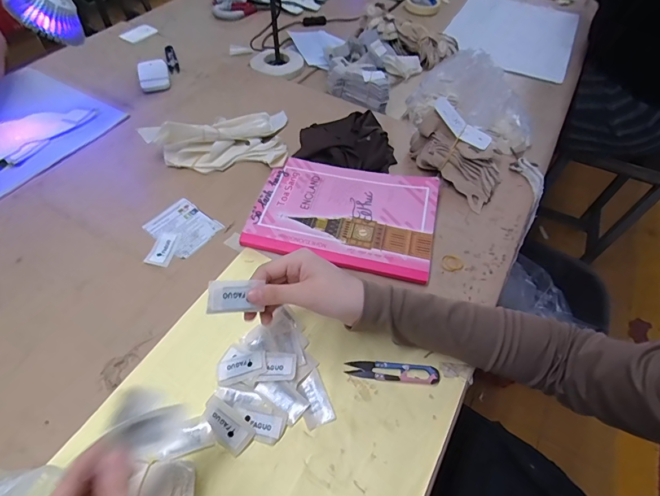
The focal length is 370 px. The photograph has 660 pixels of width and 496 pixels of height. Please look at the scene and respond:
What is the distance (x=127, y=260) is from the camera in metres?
0.474

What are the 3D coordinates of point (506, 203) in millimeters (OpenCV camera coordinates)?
(265, -67, 556)

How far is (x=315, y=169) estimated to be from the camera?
563 millimetres

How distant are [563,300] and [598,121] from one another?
1.522ft

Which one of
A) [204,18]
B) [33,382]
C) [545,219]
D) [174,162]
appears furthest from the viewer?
[545,219]

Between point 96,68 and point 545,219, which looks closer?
point 96,68

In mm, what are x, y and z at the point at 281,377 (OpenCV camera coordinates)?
(-50, 133, 382)

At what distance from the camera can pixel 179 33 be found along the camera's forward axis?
84.6 centimetres

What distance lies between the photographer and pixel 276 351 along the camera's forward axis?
1.318ft

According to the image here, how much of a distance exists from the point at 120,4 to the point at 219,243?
247.4cm

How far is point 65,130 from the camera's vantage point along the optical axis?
61.5cm

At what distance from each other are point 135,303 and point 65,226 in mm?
170

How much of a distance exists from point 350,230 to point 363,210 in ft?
0.138

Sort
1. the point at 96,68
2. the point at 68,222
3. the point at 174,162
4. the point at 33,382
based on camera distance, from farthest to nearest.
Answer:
1. the point at 96,68
2. the point at 174,162
3. the point at 68,222
4. the point at 33,382

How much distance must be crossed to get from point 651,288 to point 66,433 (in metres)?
1.935

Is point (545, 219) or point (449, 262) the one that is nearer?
point (449, 262)

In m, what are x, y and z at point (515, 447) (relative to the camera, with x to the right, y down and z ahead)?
(0.269, 0.288, 0.535)

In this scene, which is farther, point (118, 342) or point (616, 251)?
point (616, 251)

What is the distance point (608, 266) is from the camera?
150.7cm

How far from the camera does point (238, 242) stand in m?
0.497

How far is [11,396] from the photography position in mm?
379

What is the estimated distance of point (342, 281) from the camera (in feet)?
1.164

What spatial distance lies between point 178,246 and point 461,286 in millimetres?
372
